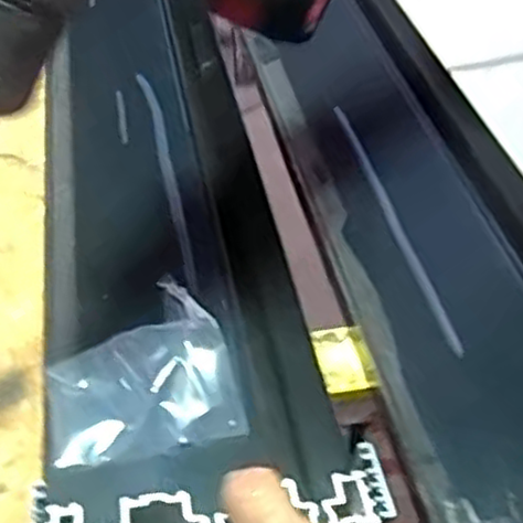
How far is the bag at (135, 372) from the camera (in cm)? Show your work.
Edges: (46, 398), (229, 354)
True size ≈ 10.0 cm
Size in pixels = √((229 − 46)² + (398 − 354)²) = 188 px
Focal length ≈ 780 px
Depth = focal length × true size ÷ size in pixels = 780 × 10.0 ÷ 188 = 41.5 cm
